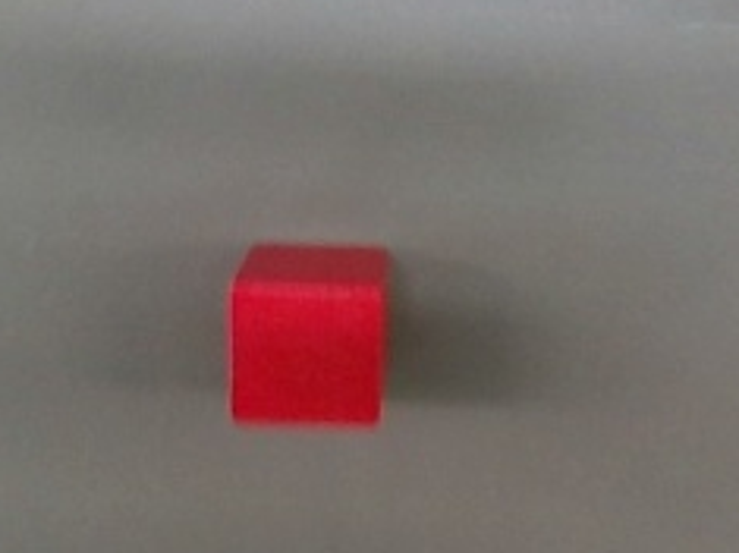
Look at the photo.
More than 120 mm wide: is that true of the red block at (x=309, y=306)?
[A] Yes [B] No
[B]
